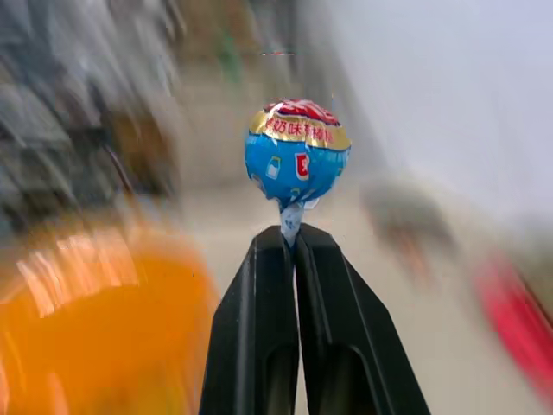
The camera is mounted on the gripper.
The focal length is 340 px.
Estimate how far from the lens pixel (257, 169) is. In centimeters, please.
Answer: 9.0 cm.
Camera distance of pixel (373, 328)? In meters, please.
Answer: 0.062 m.
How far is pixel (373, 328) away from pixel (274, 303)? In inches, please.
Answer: 0.7 in.
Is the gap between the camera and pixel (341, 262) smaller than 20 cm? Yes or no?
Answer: Yes.
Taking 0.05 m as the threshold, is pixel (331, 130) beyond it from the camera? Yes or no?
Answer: Yes.
